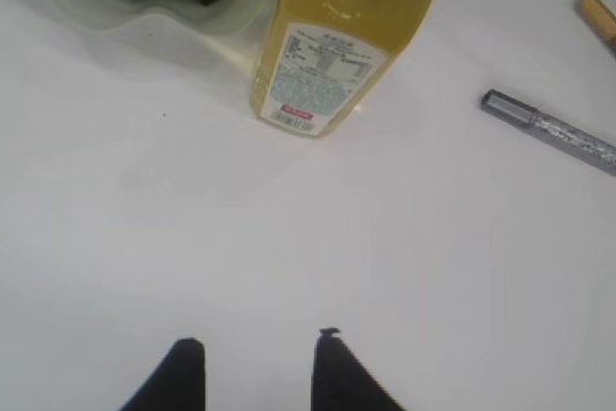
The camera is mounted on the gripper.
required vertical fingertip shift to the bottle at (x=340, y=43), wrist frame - 0.062 m up.
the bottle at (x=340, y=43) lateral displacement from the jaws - 0.033 m right.
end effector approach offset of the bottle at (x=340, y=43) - 0.140 m.
